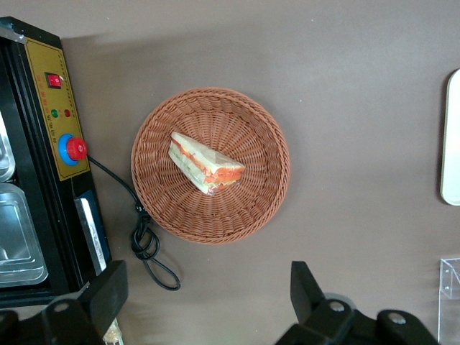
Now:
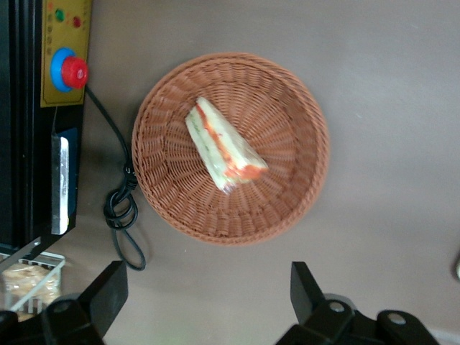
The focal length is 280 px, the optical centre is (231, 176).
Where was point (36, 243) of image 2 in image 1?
[87, 286]
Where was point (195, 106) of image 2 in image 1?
[172, 140]
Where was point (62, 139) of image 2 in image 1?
[82, 199]
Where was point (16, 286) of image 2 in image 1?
hidden
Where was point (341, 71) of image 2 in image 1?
[272, 73]
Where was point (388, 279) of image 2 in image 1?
[386, 224]
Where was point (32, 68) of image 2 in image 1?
[47, 156]
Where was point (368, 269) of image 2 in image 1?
[365, 221]
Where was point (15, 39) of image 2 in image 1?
[31, 140]
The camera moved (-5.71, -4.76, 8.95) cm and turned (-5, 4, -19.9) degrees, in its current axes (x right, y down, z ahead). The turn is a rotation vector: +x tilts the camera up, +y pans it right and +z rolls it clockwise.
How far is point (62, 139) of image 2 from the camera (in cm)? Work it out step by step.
In image 1: (82, 199)
Lens distortion: small
Without the rotation = (82, 199) rotated by (5, -4, 19.9) degrees = (61, 118)
Disparity in y = 118 - 139 = -21 px
Pixels from centre = 118 - 176 = -58 px
Depth = (focal length * move down - pixels from centre * move ahead) / disparity = (280 * (-4.76) - (-58) * 8.95) / (-21) = (-1332.8 - (-519.1)) / (-21) = -813.7 / (-21) = 38.7 cm
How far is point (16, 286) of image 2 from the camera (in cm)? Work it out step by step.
In image 1: hidden, so can't triangulate
Depth ≈ 53.5 cm
